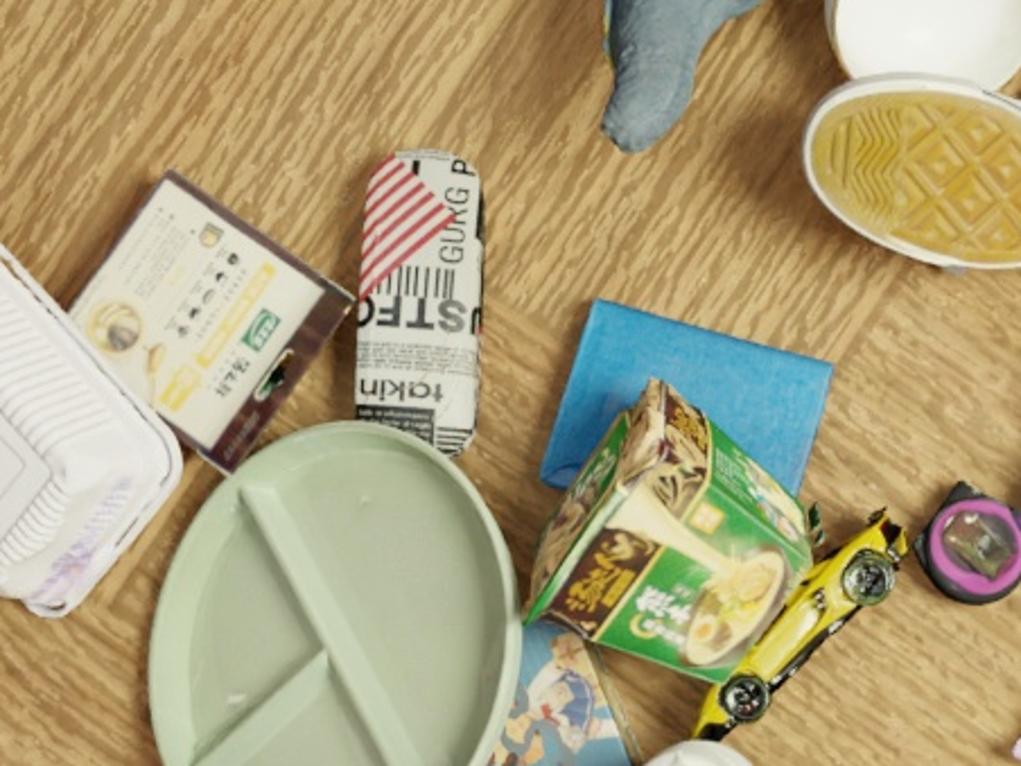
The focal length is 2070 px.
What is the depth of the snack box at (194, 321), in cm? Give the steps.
Opposite edges: (108, 254), (294, 388)
Real size: about 11.9 cm
Apparent size = sqrt((294 - 108)^2 + (388 - 254)^2) = 229 px
Distance = focal length * real size / apparent size = 2070 * 11.9 / 229 = 107.6 cm
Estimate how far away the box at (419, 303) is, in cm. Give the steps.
Opposite edges: (433, 150), (419, 438)
Real size: about 14.9 cm
Apparent size = sqrt((433 - 419)^2 + (438 - 150)^2) = 288 px
Distance = focal length * real size / apparent size = 2070 * 14.9 / 288 = 107.1 cm
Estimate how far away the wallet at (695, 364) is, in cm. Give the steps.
Opposite edges: (564, 387), (810, 455)
Real size: about 13.2 cm
Apparent size = sqrt((810 - 564)^2 + (455 - 387)^2) = 255 px
Distance = focal length * real size / apparent size = 2070 * 13.2 / 255 = 107.2 cm
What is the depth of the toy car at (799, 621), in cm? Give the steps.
Opposite edges: (691, 734), (904, 530)
Real size: about 14.9 cm
Apparent size = sqrt((904 - 691)^2 + (734 - 530)^2) = 295 px
Distance = focal length * real size / apparent size = 2070 * 14.9 / 295 = 104.6 cm
